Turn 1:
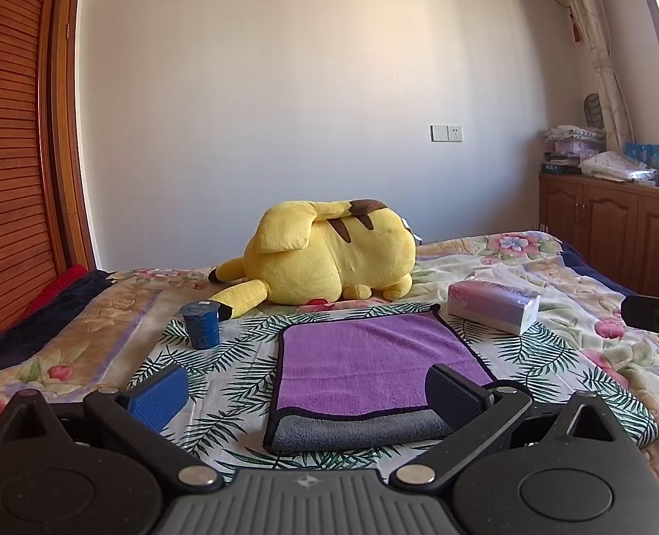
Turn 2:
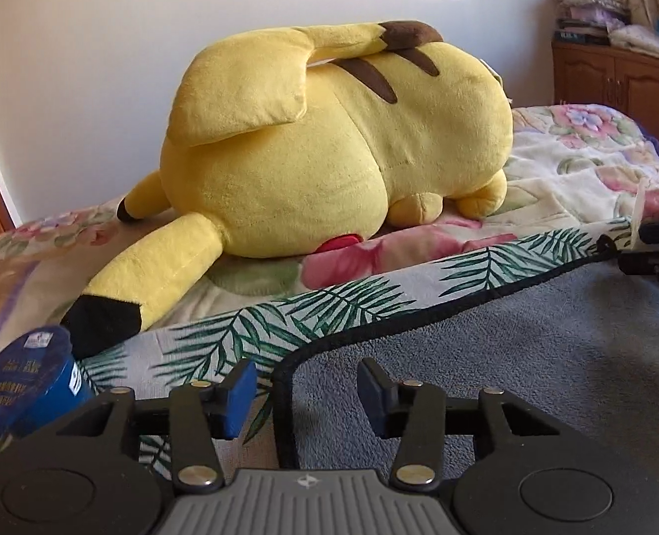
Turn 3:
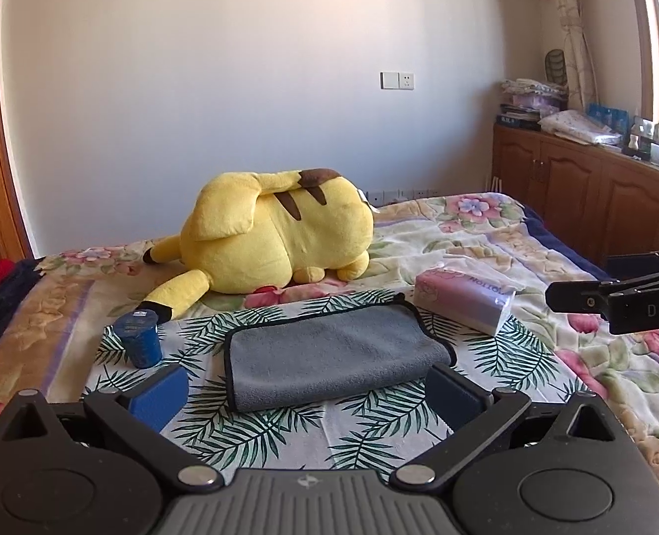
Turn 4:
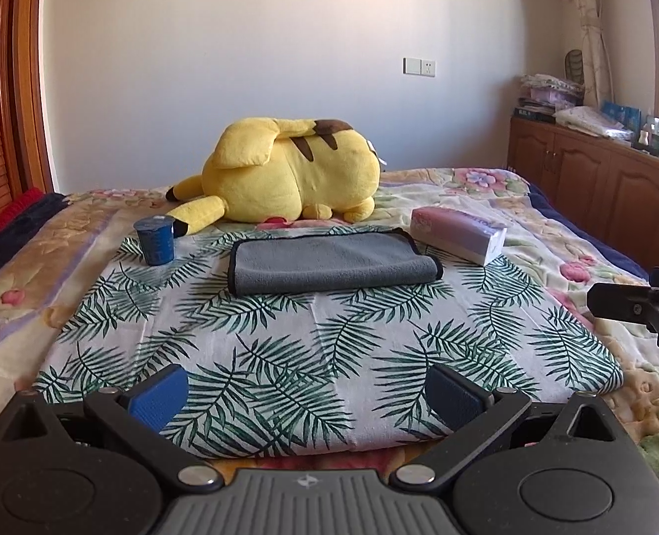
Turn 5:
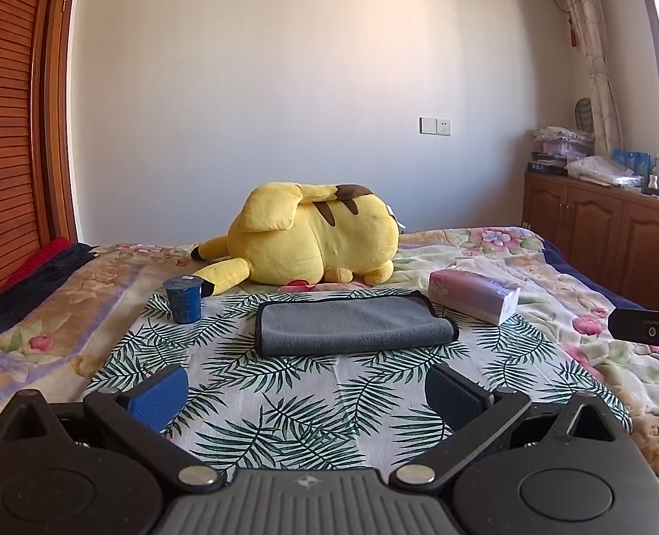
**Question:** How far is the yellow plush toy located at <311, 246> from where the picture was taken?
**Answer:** The depth is 76.8 cm.

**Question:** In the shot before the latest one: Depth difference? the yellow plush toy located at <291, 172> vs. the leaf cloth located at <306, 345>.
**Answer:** Around 35.7 cm, I think.

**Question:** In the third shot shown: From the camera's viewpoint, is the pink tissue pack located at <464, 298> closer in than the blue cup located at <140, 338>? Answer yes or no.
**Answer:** No.

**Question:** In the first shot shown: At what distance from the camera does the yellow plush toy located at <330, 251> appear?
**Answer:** I'd say 77.5 cm.

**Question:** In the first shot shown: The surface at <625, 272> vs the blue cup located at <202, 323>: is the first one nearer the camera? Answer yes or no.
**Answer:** No.

